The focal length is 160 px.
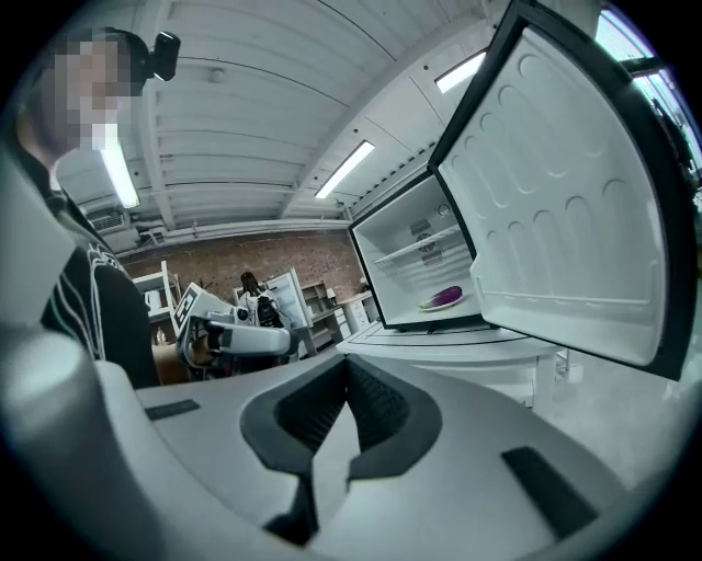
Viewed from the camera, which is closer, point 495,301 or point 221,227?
point 495,301

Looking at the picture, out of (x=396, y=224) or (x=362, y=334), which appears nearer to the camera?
(x=396, y=224)

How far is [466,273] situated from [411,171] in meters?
3.15

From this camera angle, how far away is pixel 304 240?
3532mm

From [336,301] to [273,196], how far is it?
2.38 meters

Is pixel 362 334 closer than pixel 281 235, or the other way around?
pixel 362 334

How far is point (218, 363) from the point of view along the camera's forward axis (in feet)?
0.49

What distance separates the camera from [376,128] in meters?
1.83

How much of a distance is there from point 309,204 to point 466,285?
3.36 metres

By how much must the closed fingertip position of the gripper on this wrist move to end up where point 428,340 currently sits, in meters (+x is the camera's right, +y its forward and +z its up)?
(0.263, 0.385, -0.159)

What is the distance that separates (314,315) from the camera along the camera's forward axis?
307.3 centimetres

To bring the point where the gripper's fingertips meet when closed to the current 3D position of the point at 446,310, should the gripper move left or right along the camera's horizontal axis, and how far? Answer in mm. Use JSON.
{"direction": "right", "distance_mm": 334}

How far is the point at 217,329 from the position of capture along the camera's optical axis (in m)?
0.14

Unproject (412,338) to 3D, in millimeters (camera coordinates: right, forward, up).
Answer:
(227, 554, -225)

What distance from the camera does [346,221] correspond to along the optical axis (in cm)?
388.2

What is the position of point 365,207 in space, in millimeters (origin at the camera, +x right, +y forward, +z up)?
(389, 3841, 1652)

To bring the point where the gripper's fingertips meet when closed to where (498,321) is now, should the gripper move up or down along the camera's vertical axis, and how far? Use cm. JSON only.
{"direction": "down", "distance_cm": 4.0}

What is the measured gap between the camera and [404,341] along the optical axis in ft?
1.83

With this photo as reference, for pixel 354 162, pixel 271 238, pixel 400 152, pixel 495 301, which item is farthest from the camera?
pixel 271 238

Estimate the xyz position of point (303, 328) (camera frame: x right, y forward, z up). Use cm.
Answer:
(-61.1, 208.1, -69.4)

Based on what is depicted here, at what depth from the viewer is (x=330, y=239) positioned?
4.02 m

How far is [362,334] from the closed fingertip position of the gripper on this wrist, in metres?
0.73

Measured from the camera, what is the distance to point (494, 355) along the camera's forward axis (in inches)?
11.19

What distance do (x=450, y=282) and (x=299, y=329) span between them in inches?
77.24

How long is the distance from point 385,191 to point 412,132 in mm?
1427

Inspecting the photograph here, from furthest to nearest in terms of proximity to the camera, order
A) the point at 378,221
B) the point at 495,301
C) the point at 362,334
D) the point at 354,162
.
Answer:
the point at 354,162 → the point at 362,334 → the point at 378,221 → the point at 495,301

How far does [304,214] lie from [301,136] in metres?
1.89
